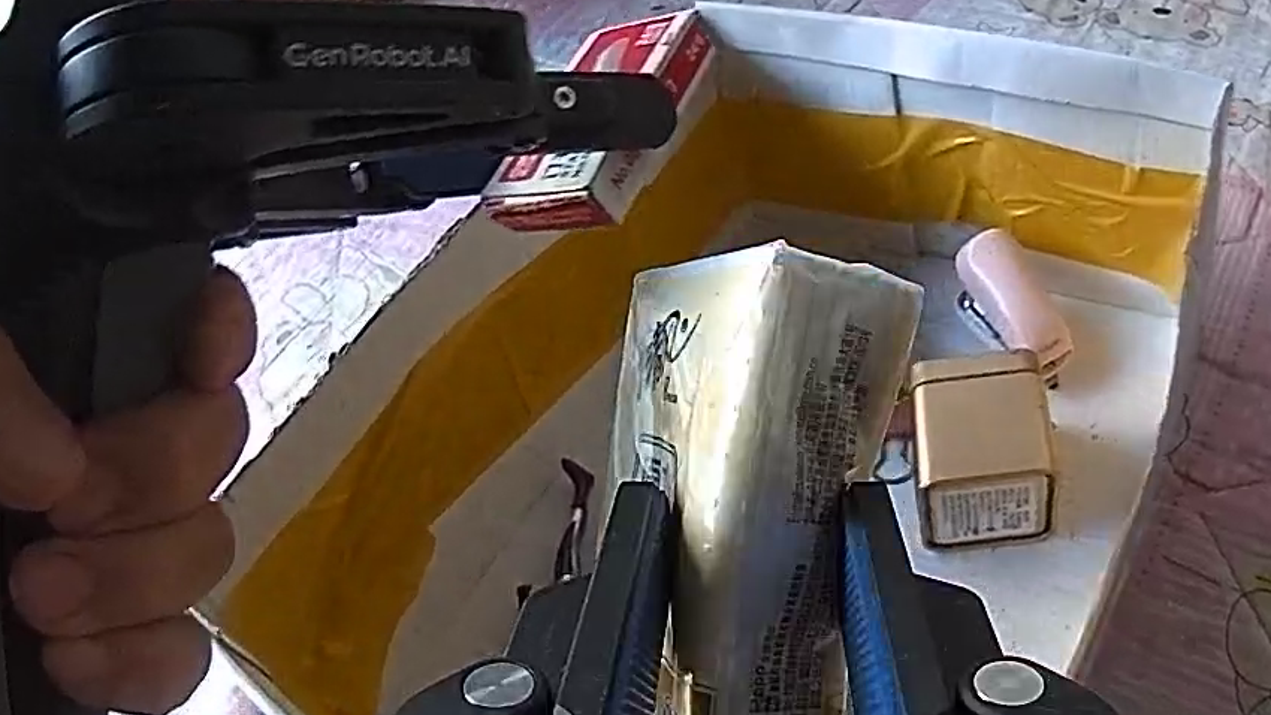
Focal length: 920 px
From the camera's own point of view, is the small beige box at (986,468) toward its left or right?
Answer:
Right.
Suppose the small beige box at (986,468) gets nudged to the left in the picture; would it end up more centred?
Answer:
Yes.
